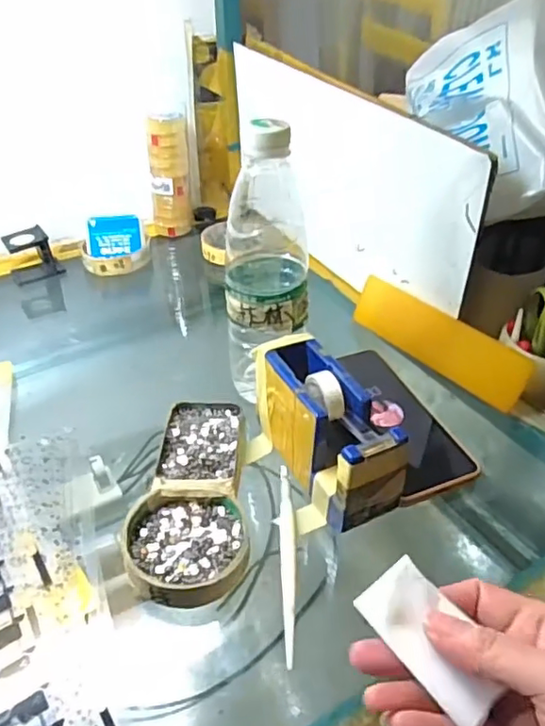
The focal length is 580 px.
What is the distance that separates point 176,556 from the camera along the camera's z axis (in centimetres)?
37.9

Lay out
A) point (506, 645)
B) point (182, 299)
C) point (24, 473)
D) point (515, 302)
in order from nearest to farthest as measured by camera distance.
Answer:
point (506, 645) → point (24, 473) → point (515, 302) → point (182, 299)

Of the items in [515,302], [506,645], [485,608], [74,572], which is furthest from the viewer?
[515,302]

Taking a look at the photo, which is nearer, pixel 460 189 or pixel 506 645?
pixel 506 645

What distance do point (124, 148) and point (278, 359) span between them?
717mm

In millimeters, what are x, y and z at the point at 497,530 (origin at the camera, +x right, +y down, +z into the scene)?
(232, 173, 601)

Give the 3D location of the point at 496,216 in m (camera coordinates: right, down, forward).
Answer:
(0.194, -0.127, 0.504)

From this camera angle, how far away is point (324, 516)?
1.347 ft

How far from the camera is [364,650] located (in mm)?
263

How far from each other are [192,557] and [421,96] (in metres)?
0.480

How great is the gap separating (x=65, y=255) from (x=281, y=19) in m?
0.514

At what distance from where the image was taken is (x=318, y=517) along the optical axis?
414 mm

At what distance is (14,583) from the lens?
36.5 cm

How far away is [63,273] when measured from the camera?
2.293ft

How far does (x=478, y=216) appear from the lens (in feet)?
1.543

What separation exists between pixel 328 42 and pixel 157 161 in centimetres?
32.8

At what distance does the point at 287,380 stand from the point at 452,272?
0.204 meters

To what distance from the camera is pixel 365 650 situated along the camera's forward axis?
263 mm

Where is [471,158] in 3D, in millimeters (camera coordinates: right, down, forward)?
(156, -160, 455)

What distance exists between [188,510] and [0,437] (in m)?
0.177

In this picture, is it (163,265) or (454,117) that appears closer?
(454,117)

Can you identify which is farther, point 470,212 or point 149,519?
point 470,212

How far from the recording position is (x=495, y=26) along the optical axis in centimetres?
50.8
